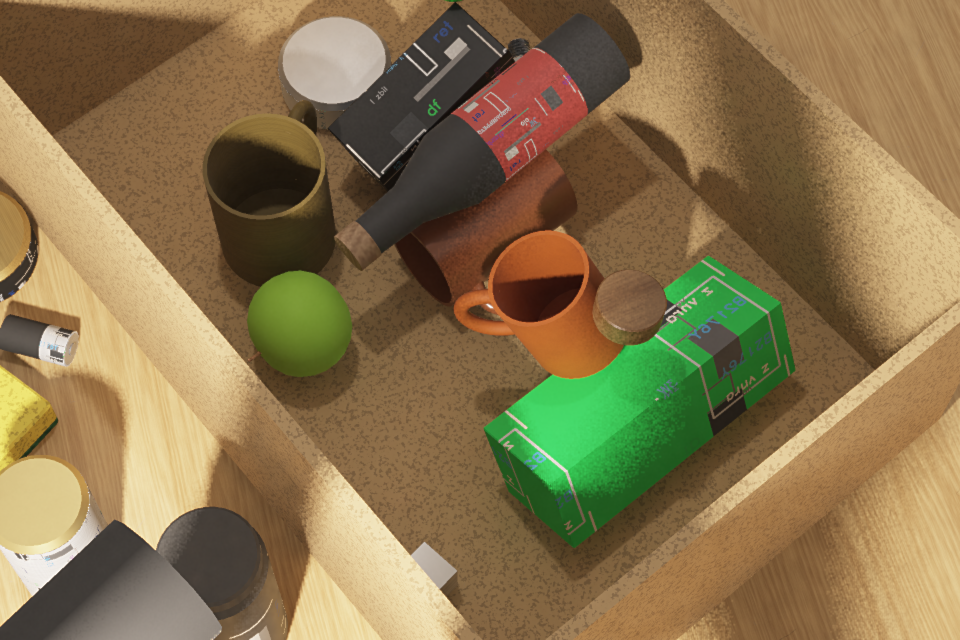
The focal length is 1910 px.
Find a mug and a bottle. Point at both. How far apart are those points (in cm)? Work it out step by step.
Mug: at (541, 294), depth ≈ 129.3 cm
Bottle: at (494, 135), depth ≈ 128.8 cm
Gap in the image plane ≈ 11.2 cm
Depth gap = 129.3 - 128.8 = 0.5 cm
Total distance = √(gap in the image plane² + depth gap²) = √(11.2² + 0.5²) = 11.2 cm
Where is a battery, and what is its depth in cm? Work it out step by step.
Pixel: (38, 340)
Edges: (33, 357), (42, 322)
Apparent span = √((42 - 33)² + (357 - 322)²) = 36 px
True span ≈ 2.5 cm
Distance = focal length · true span / apparent span = 1910 · 2.5 / 36 = 132.6 cm
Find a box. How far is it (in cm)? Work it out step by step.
Pixel: (643, 404)
Edges: (516, 498), (769, 295)
Apparent span = √((769 - 516)² + (498 - 295)²) = 324 px
True span ≈ 21.8 cm
Distance = focal length · true span / apparent span = 1910 · 21.8 / 324 = 128.5 cm
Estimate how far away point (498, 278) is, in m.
1.245
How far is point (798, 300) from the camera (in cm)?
137.8
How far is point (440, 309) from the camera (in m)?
1.376
